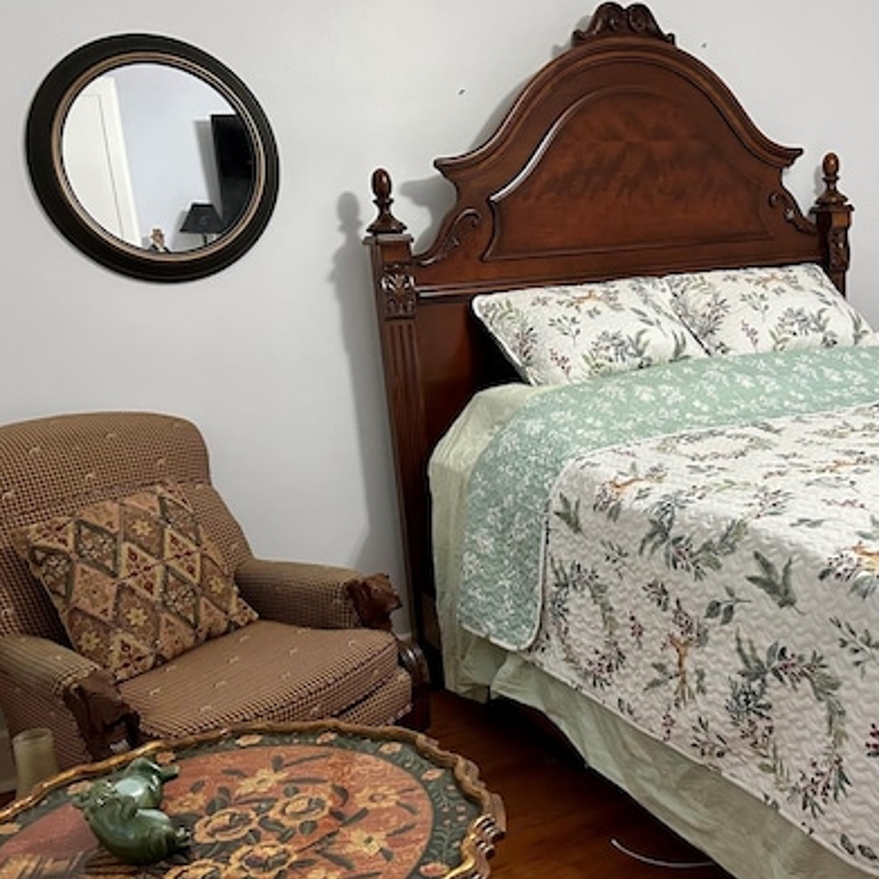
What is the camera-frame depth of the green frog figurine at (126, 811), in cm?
112.2
